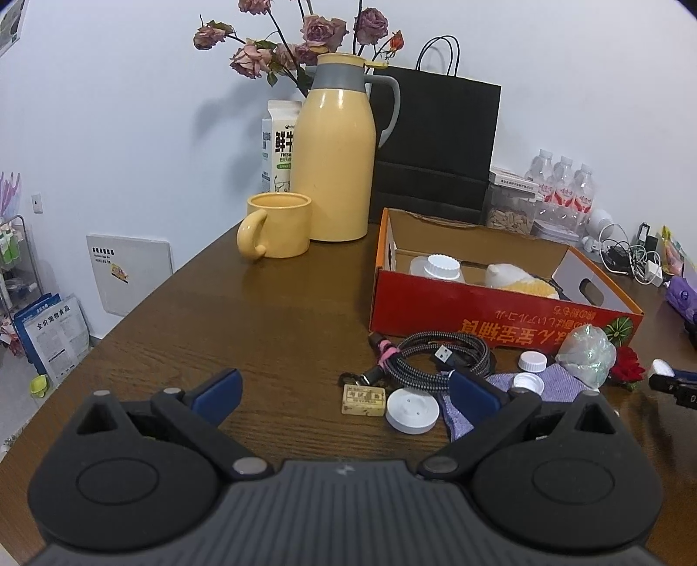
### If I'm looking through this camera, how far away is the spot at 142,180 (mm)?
That's 791 millimeters.

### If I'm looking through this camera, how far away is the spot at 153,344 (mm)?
That's 273 millimeters.

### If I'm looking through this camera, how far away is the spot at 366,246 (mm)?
That's 526 millimeters.

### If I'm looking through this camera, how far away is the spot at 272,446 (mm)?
That's 199 millimeters.

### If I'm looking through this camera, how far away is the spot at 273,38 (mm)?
That's 580 millimeters.

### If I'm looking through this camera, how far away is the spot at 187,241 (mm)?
That's 868 millimeters.

